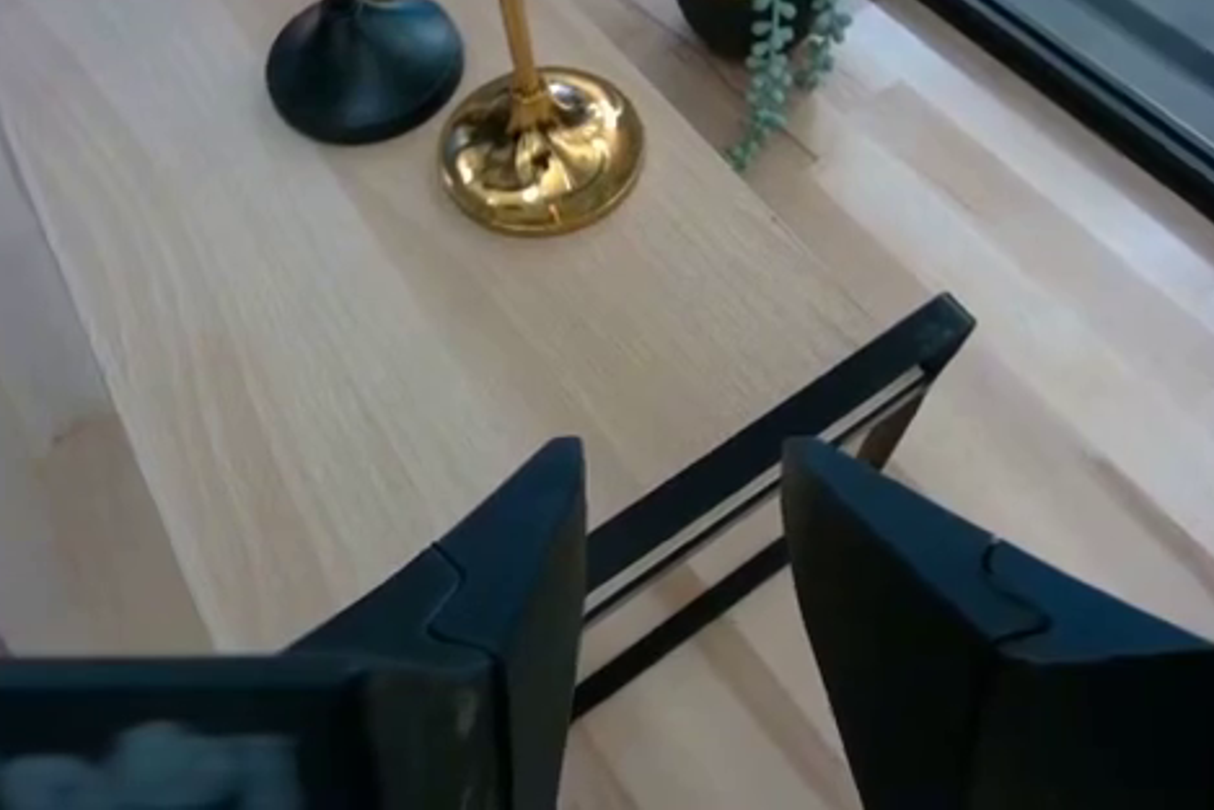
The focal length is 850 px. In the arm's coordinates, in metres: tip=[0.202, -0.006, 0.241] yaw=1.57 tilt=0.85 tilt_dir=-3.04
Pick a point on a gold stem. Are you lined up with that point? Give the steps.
Gold stem: at (531, 76)
Going straight down, the gripper lands at: (719, 680)
Gap right in the picture ≈ -0.046 m
Gap up in the picture ≈ 0.148 m
Picture right, in the arm's axes = (cos(yaw), sin(yaw)) = (cos(1.57), sin(1.57)) = (0.001, 1.000)
Picture up, in the arm's axes = (-sin(yaw), cos(yaw)) = (-1.000, 0.001)
Move = gap right · picture right + gap up · picture up = -0.046 · (0.001, 1.000) + 0.148 · (-1.000, 0.001) = (-0.148, -0.046) m
Goal = tip + move = (0.202, -0.006) + (-0.148, -0.046) = (0.054, -0.052) m
Length of the move = √((-0.148)² + (-0.046)²) = 0.155 m
Lined up (within 0.02 m)? 0.155 ≥ 0.02, so no
